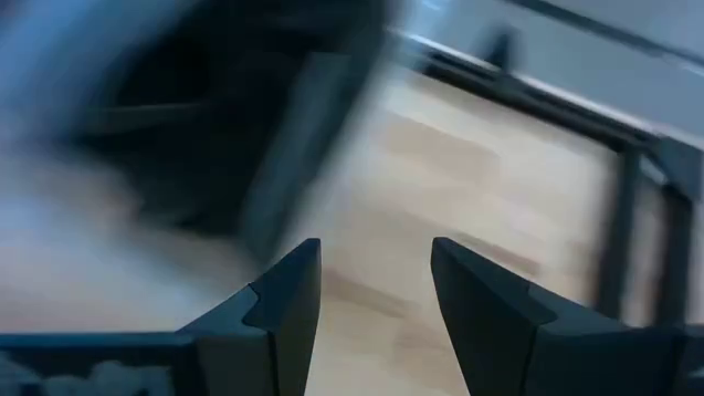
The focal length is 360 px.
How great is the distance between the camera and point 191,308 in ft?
0.979

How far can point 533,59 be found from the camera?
39.8 centimetres

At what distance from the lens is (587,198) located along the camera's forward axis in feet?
1.170

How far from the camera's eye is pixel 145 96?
312 mm

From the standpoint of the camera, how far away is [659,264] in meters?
0.341

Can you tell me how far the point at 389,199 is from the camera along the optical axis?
0.339 metres

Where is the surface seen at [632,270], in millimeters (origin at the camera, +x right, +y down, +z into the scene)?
(266, 69, 337)

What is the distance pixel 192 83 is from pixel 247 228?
0.143 metres

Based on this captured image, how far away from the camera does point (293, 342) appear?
7.3cm

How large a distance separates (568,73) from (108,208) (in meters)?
0.486

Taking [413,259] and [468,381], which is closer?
[468,381]

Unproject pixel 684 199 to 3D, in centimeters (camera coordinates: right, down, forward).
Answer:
(34.0, 0.2, 36.4)

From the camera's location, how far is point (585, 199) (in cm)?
35.6

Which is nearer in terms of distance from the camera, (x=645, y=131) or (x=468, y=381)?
(x=468, y=381)

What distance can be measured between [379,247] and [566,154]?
8.69 inches

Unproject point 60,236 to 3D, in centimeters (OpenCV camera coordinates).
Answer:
(-25.2, 3.3, 30.6)

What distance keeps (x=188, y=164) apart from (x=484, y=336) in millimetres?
289

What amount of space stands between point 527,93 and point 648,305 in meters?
0.234

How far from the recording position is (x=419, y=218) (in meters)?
0.336

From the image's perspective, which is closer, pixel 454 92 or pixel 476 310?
pixel 476 310

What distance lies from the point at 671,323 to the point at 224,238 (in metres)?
0.409
